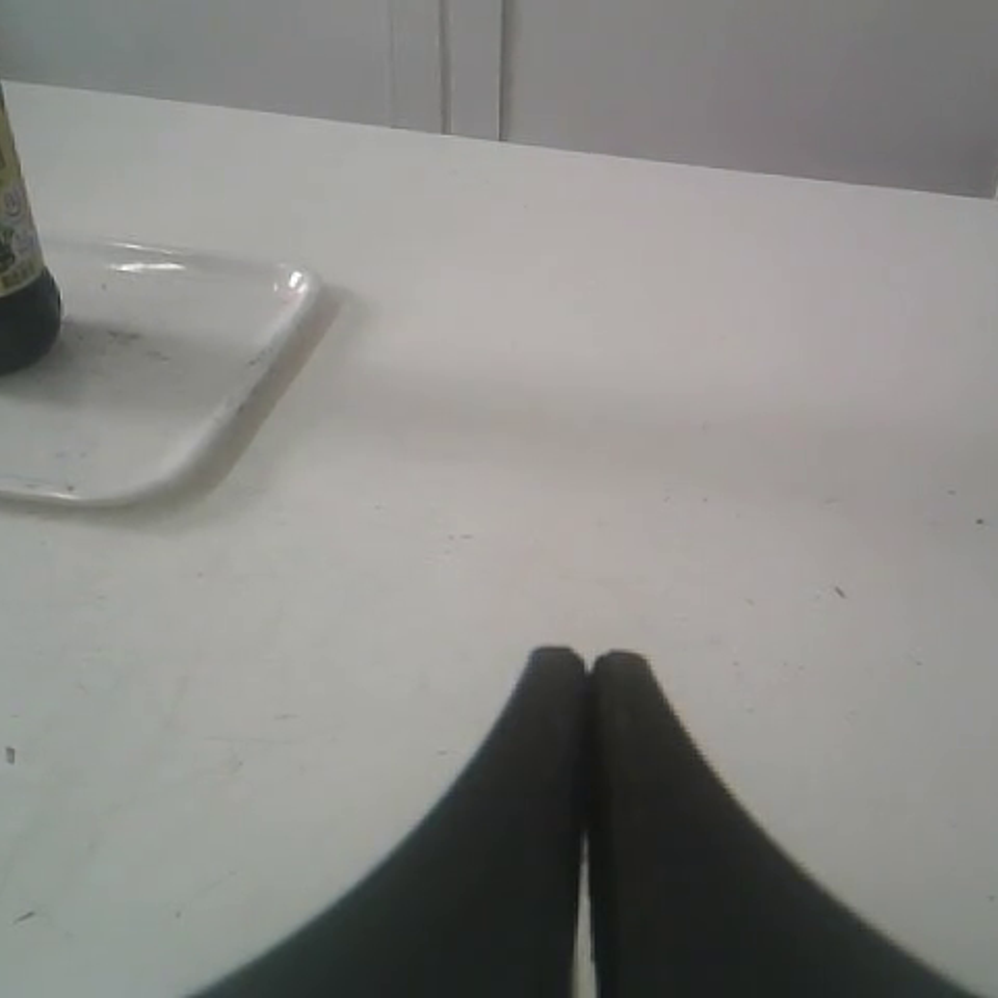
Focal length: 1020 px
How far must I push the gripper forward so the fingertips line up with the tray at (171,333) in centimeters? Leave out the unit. 35.7
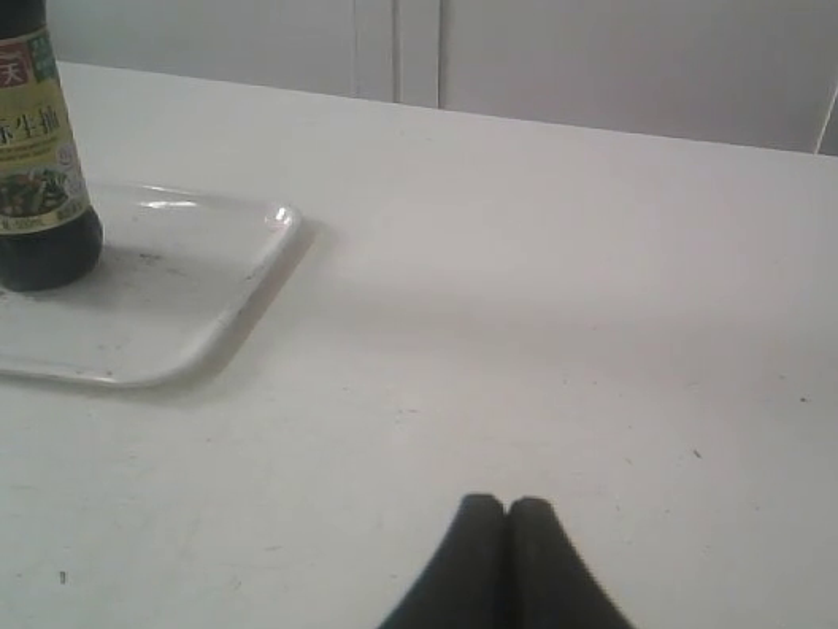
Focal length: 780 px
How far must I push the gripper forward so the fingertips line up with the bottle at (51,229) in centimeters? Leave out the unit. 30.7
